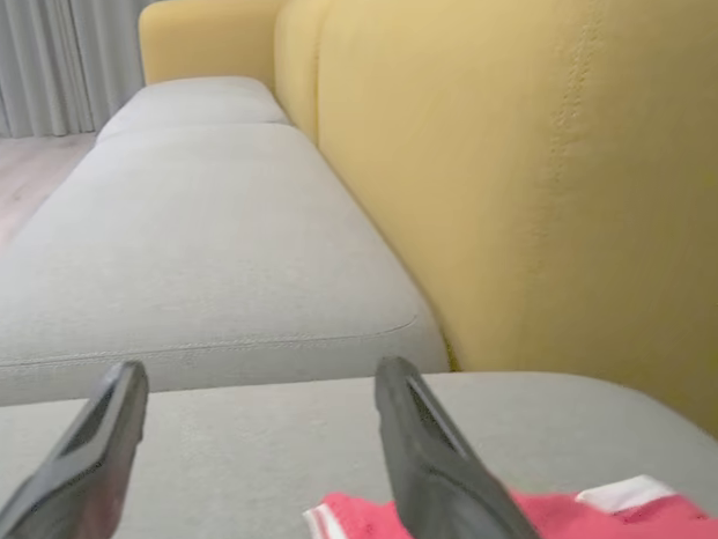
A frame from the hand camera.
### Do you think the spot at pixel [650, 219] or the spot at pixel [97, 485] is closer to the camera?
the spot at pixel [97, 485]

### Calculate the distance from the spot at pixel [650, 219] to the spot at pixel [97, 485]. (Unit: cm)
53.4 cm

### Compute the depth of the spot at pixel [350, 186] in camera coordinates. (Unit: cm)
114.0 cm

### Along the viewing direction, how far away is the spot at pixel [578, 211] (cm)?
52.0 cm

